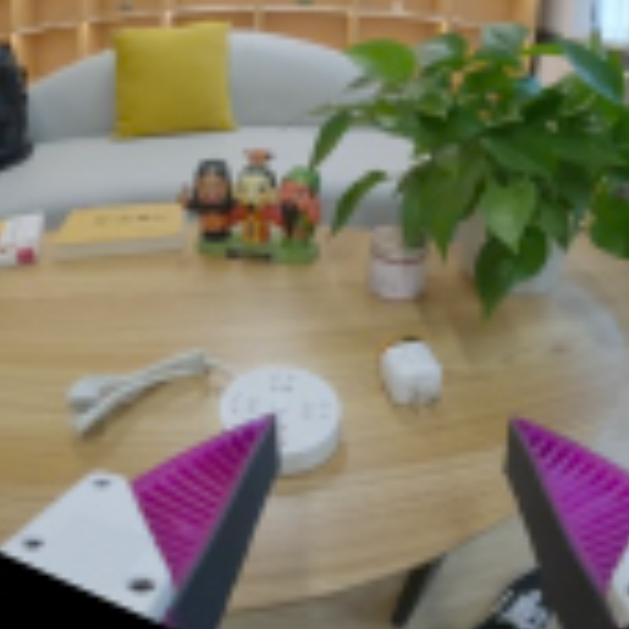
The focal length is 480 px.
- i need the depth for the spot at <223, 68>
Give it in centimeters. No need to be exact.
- 138 cm
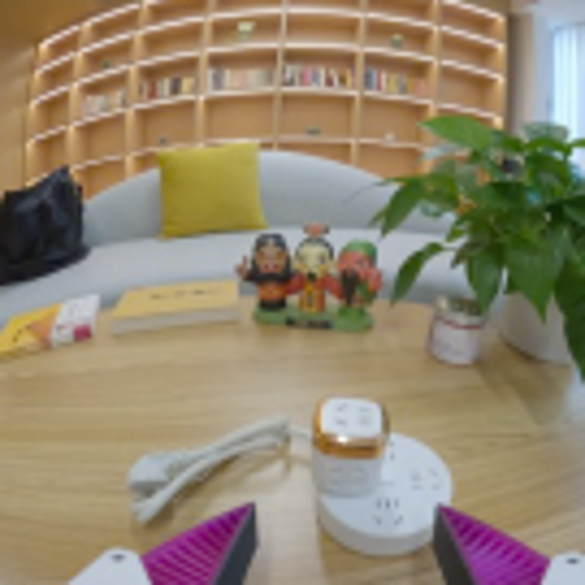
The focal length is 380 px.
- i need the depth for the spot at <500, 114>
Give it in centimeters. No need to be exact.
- 242 cm
